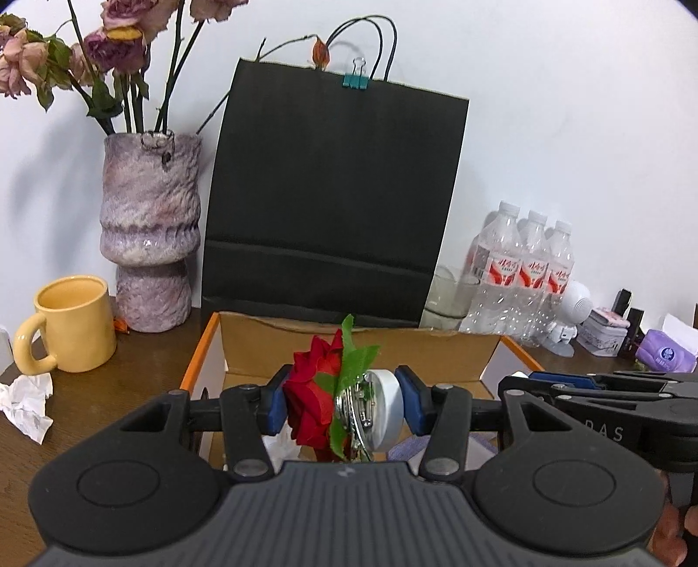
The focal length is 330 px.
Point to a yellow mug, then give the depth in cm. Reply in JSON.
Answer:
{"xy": [74, 323], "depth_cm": 23.5}

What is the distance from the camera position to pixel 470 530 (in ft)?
0.131

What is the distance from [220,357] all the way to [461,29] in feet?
1.781

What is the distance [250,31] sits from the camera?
0.320 metres

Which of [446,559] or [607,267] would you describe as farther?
[607,267]

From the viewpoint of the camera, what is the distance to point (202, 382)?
22.4 centimetres

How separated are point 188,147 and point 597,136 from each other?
0.664m

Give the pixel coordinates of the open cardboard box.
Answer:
(357, 339)

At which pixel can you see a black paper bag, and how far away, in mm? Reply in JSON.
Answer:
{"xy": [332, 209], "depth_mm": 327}

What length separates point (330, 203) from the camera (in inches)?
12.79

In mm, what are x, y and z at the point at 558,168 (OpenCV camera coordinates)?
(359, -211, 442)

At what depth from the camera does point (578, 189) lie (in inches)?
18.10

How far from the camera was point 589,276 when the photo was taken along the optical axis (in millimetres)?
534

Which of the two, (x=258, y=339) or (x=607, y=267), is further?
(x=607, y=267)

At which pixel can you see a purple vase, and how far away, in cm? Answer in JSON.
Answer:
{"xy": [151, 231], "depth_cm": 30.1}

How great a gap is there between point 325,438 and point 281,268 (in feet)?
0.817

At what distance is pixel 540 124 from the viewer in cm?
41.0

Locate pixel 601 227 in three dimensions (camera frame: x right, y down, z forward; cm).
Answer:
(50.4, -12.9, 49.4)

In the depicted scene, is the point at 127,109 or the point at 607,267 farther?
the point at 607,267

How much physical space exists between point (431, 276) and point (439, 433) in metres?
0.295

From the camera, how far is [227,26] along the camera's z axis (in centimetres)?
31.2
